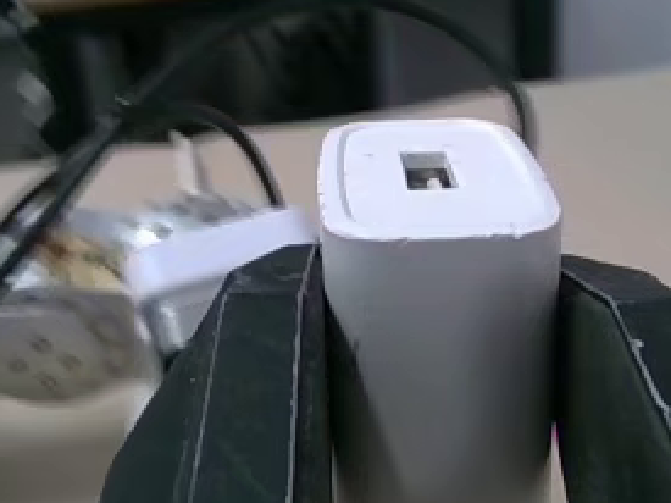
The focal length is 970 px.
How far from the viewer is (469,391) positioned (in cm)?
8.8

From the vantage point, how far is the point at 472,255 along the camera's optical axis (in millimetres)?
82

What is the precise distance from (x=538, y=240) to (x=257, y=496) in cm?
3.4

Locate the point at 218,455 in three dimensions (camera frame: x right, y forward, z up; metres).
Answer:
(-0.008, 0.065, -0.013)

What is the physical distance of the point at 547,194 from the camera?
0.09m

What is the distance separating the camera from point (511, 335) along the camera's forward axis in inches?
3.38

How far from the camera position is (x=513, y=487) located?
93 millimetres

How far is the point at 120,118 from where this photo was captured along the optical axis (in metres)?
0.26

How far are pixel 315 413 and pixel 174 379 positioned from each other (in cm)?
1.1

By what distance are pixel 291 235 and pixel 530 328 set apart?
0.15m

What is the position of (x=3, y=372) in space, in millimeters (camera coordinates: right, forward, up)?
(-108, 320, -39)

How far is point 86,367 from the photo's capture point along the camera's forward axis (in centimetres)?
32.3

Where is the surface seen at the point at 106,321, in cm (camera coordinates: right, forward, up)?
(-7.3, 31.2, -2.2)

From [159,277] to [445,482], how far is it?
148 millimetres

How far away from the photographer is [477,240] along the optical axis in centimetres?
8.1

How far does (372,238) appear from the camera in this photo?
0.08 m

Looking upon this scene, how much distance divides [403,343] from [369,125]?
3.0 centimetres
